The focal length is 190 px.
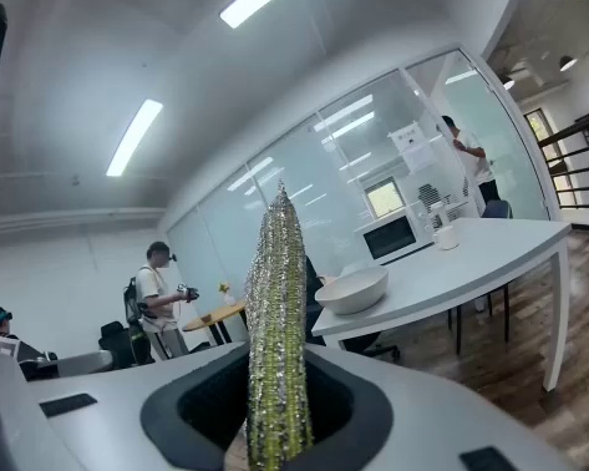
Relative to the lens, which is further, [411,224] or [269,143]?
[269,143]

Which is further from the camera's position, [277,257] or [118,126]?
[118,126]

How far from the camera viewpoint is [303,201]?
7.340ft

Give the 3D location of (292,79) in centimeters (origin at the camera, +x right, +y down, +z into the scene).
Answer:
(2.4, -209.6, 215.7)

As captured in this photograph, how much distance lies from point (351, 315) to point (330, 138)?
79.30 inches

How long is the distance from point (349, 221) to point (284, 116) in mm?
1553

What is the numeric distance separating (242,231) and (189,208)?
3.755 feet

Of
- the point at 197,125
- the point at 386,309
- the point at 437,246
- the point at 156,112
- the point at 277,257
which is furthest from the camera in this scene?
the point at 197,125

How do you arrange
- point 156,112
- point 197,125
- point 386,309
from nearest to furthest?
point 386,309 < point 156,112 < point 197,125

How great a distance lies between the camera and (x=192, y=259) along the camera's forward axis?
2.956m

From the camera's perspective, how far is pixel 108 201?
227.9cm

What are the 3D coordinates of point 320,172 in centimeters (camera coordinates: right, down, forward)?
(30.8, -72.3, 214.1)

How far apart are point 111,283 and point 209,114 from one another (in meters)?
2.924

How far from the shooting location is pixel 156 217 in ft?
10.116

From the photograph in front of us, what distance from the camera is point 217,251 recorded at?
274.0 centimetres

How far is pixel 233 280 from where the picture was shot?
2.658 metres

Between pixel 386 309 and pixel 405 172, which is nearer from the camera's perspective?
pixel 386 309

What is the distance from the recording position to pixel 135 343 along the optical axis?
1.165 m

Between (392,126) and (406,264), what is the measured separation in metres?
1.695

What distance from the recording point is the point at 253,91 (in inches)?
83.08

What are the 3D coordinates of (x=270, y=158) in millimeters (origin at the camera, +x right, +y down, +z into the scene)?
(-290, -995, 2348)

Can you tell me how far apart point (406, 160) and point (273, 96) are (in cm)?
185.9

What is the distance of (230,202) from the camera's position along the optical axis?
2.603 m
